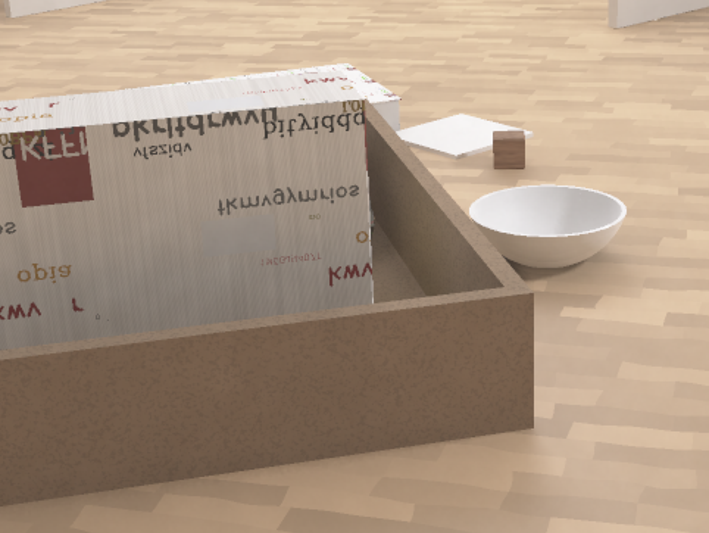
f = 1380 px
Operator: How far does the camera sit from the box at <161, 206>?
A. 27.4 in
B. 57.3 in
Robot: A
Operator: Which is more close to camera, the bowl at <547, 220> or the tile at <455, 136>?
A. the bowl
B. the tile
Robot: A
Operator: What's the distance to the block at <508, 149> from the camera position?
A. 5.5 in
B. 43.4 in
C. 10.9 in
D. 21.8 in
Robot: B
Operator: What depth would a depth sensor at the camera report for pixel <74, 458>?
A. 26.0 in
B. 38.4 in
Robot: A
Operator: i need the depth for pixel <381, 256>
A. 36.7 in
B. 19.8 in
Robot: A
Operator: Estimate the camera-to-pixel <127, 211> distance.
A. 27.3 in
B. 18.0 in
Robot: A
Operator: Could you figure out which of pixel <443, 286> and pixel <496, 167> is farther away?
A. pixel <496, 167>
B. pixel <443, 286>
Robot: A
